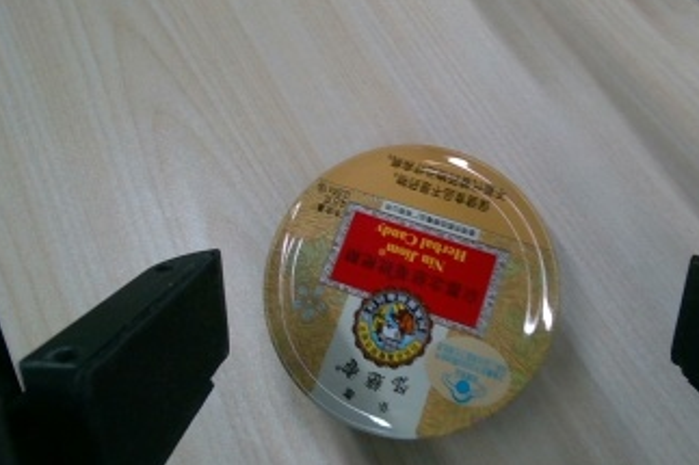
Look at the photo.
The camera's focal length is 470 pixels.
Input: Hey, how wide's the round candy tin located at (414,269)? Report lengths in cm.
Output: 6.8
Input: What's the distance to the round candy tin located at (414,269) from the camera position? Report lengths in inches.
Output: 4.4
